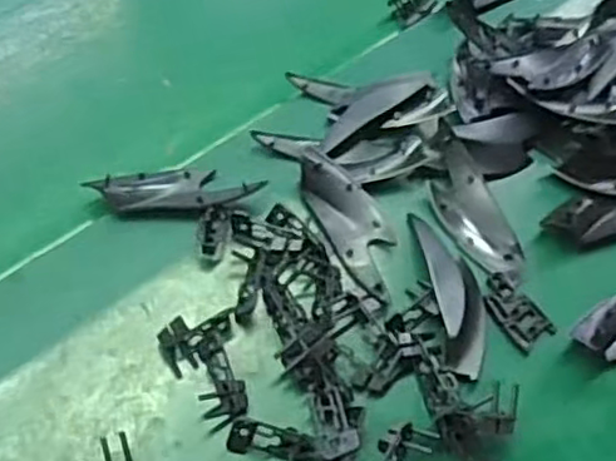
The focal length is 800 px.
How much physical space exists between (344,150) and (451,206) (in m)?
0.071

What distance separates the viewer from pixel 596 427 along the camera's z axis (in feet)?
1.387

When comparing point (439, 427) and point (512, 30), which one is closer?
point (439, 427)

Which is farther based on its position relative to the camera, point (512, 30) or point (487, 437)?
point (512, 30)

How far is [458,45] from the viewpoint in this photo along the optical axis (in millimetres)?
531

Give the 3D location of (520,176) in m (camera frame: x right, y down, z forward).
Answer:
(0.129, -0.033, 0.494)

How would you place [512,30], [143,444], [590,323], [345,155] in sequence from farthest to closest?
[512,30]
[345,155]
[590,323]
[143,444]

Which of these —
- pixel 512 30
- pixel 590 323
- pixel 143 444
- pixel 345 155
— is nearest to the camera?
pixel 143 444

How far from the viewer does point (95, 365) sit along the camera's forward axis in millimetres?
407

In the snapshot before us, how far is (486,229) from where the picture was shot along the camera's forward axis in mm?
469

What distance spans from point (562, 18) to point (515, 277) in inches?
8.01

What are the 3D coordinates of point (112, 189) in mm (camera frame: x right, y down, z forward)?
(-109, -23, 442)

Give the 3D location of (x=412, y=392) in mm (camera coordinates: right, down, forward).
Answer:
(54, 85, 421)

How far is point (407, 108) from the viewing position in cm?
49.4

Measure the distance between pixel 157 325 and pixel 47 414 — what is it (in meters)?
0.071

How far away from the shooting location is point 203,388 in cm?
41.0

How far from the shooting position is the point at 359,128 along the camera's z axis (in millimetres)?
485

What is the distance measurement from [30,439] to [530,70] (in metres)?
0.361

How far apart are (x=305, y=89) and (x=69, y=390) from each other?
0.235 meters

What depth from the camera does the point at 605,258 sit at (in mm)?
475

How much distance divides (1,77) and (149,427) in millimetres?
248

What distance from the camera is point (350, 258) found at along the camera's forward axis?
17.81 inches
